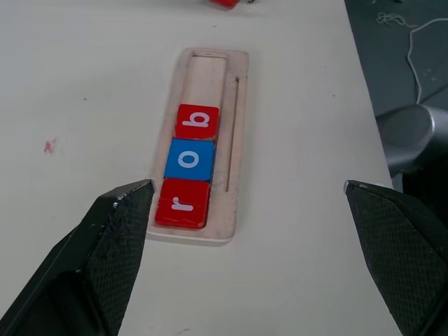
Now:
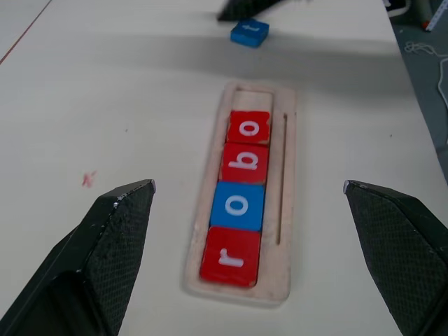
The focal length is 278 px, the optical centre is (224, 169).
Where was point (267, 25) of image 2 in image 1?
out of view
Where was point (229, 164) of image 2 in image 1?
[183, 123]
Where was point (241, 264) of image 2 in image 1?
[191, 210]
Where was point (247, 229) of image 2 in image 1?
[197, 179]
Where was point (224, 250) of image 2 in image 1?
[176, 198]
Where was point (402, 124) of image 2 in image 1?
[344, 84]
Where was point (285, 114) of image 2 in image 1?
[237, 77]
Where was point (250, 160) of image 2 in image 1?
[202, 119]
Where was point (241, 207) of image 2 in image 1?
[192, 161]
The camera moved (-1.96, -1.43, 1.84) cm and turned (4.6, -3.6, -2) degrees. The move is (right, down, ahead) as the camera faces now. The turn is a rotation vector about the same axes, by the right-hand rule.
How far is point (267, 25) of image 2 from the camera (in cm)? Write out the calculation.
Match in image 1: out of view, so can't triangulate
Depth ≈ 26.6 cm
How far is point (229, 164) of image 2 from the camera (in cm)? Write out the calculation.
Match in image 1: (183, 123)
Lens distortion: small
Without the rotation = (183, 123) rotated by (-4.6, 3.6, 2) degrees = (202, 145)
Parallax in x = 202 − 229 = -27 px
Pixels from centre = 202 − 224 = -22 px
Depth = (focal length × move right − pixels from centre × move ahead) ÷ parallax = (278 × (-1.96) − (-22) × 1.84) ÷ (-27) = (-544.88 − (-40.48)) ÷ (-27) = -504.4 ÷ (-27) = 18.7 cm
